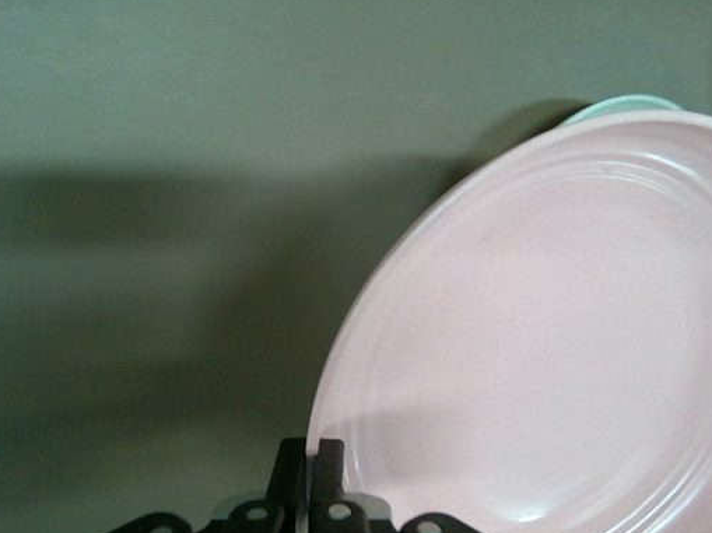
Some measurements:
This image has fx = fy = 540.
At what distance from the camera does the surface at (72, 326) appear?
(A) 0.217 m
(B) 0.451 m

A

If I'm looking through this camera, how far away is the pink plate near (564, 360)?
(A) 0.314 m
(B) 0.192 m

B

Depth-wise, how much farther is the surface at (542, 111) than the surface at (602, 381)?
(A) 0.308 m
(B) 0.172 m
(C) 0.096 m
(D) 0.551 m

C

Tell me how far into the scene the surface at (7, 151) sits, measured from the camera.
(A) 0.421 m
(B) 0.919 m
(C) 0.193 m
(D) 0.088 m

C

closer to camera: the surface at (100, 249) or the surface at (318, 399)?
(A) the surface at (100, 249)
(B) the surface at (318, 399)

B

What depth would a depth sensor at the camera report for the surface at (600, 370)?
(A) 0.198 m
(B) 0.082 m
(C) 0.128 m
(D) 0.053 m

A

